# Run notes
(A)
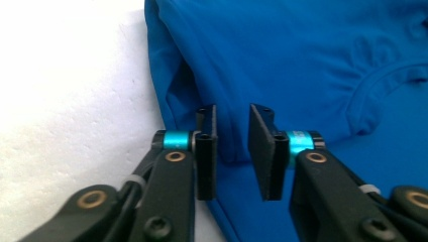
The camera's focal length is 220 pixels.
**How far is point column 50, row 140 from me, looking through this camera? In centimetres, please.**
9.7 cm.

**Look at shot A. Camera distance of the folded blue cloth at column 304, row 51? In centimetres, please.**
16.1 cm.

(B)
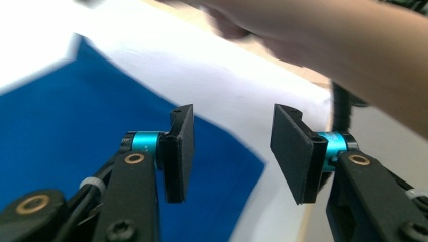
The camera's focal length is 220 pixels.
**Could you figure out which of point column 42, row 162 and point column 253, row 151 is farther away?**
Point column 253, row 151.

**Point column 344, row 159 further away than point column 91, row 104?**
No.

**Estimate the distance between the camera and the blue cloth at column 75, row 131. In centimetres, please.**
18.2 cm.

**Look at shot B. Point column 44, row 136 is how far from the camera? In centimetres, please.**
17.4 cm.

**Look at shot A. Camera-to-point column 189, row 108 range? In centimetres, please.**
10.2 cm.

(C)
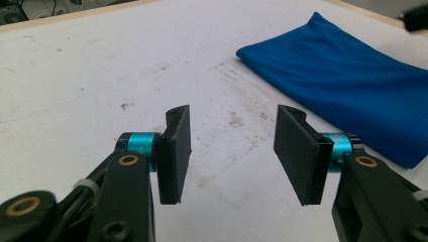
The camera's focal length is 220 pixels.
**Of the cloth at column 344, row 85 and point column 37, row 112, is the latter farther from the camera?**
No.

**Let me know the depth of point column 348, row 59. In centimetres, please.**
31.0 cm.

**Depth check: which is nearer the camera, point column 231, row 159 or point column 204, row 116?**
Point column 231, row 159.

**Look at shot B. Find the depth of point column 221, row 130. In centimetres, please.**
21.2 cm.

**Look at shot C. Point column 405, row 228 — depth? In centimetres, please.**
4.8 cm.

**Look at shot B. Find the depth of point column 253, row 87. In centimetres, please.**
28.0 cm.

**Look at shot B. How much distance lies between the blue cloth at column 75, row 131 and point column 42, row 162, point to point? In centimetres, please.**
3.3 cm.

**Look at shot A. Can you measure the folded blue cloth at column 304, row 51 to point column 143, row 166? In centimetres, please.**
14.3 cm.

